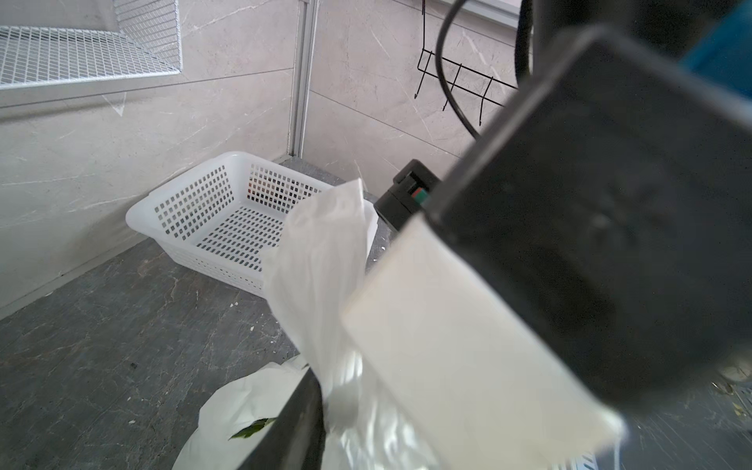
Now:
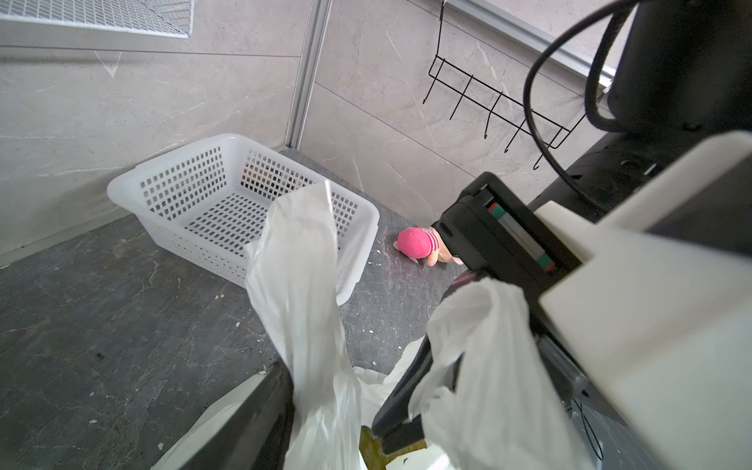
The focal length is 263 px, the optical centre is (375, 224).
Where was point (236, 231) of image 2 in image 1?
[246, 242]
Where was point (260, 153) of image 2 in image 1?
[261, 167]
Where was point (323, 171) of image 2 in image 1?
[325, 176]
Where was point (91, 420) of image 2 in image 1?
[130, 420]
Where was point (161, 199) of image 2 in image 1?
[175, 220]
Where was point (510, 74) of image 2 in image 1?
[499, 57]
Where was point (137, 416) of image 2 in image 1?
[169, 415]
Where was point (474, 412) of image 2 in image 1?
moved
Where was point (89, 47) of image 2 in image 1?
[97, 93]
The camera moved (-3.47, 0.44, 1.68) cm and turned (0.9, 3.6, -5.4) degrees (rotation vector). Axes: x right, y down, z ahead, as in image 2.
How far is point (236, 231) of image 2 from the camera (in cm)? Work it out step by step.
In image 1: (246, 242)
Lens distortion: small
Without the rotation = (246, 242) rotated by (-0.9, -3.6, 5.4) degrees = (223, 233)
Disparity in x = 223 - 236 = -13 px
Pixels from centre = 223 - 375 = -152 px
Depth = (focal length × move right - pixels from centre × move ahead) / disparity = (263 × (-3.47) - (-152) × 1.68) / (-13) = (-912.61 - (-255.36)) / (-13) = -657.25 / (-13) = 50.6 cm
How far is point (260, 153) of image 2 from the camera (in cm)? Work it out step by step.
In image 1: (261, 167)
Lens distortion: small
Without the rotation = (261, 167) rotated by (-0.9, -3.6, 5.4) degrees = (247, 158)
Disparity in x = 247 - 260 = -13 px
Pixels from centre = 247 - 375 = -128 px
Depth = (focal length × move right - pixels from centre × move ahead) / disparity = (263 × (-3.47) - (-128) × 1.68) / (-13) = (-912.61 - (-215.04)) / (-13) = -697.57 / (-13) = 53.7 cm
